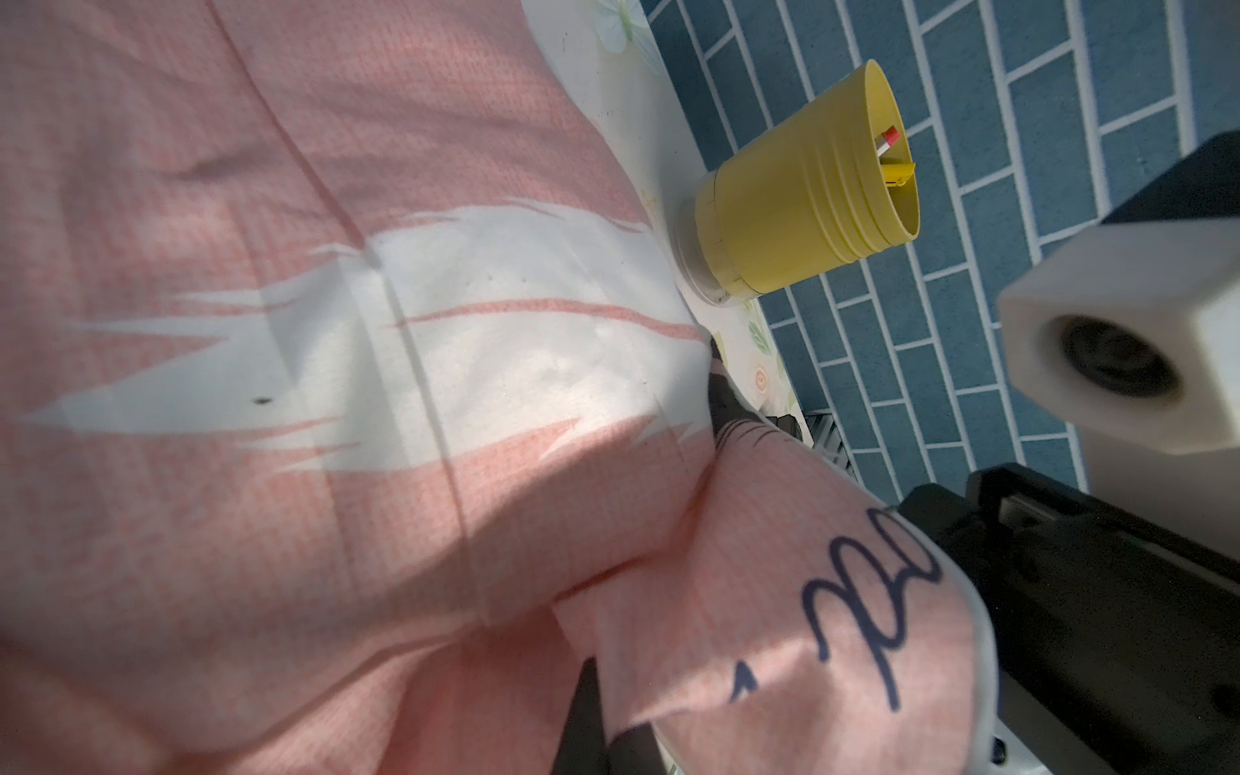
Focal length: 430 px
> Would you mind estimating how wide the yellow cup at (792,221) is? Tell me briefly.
Probably around 11.1 centimeters.
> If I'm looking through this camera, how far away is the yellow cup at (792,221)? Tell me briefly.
It's about 31.8 centimeters away.
